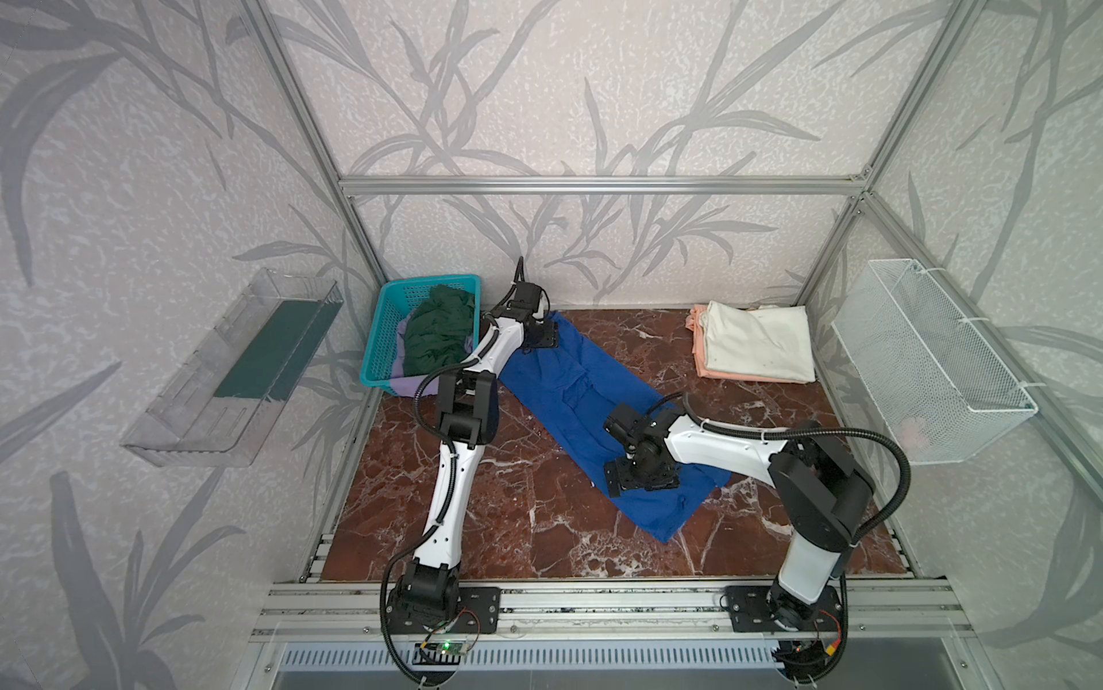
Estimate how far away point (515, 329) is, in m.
0.84
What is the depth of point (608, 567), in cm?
79.9
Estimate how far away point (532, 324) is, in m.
0.91
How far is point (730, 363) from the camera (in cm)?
106.5
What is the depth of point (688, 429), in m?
0.62
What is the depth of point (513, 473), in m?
0.92
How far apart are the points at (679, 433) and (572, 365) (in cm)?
50.6
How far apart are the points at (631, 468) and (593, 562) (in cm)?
19.5
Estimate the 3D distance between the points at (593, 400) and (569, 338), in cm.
20.5
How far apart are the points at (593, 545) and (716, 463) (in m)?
0.36
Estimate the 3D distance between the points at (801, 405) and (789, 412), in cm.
3.6
